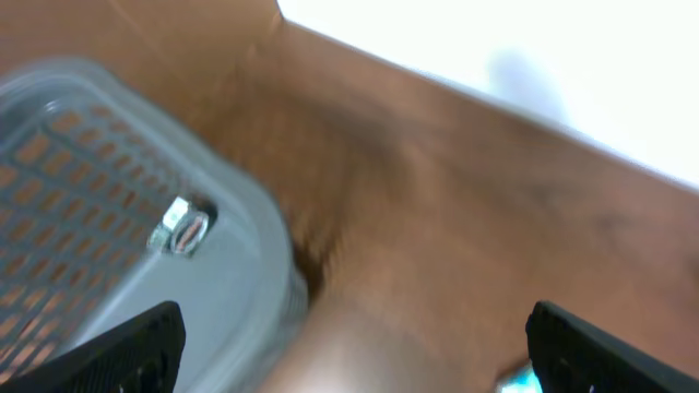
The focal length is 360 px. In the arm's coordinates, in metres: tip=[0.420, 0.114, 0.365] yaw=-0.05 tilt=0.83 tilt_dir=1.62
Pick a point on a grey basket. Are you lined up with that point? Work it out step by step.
Grey basket: at (98, 207)
Spot straight below the gripper: (380, 330)
Offset right in the image ≈ -0.299 m
Offset up in the image ≈ 0.119 m
Image right, in the arm's axes = (cos(yaw), sin(yaw)) = (cos(-0.05), sin(-0.05)) = (0.999, -0.050)
Image up, in the arm's axes = (-sin(yaw), cos(yaw)) = (0.050, 0.999)
Move = offset right × image right + offset up × image up = -0.299 × (0.999, -0.050) + 0.119 × (0.050, 0.999) = (-0.293, 0.134) m
Goal = tip + move = (0.420, 0.114) + (-0.293, 0.134) = (0.127, 0.248) m
Distance to move = √((-0.293)² + 0.134²) = 0.322 m
Lined up (within 0.02 m)? 0.322 ≥ 0.02, so no
